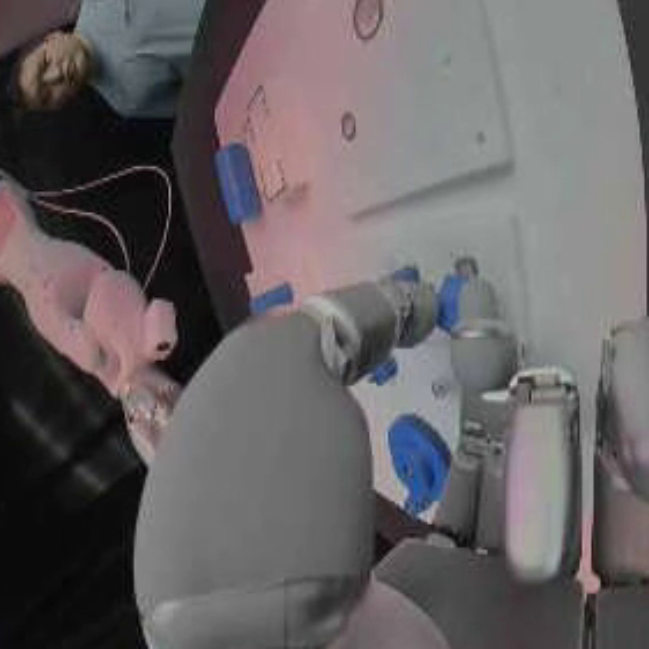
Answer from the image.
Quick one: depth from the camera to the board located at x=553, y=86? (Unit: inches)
approx. 3.2 inches

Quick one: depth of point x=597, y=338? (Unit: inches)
approx. 3.6 inches

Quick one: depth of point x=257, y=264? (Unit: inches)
approx. 14.4 inches

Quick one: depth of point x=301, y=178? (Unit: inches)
approx. 8.9 inches

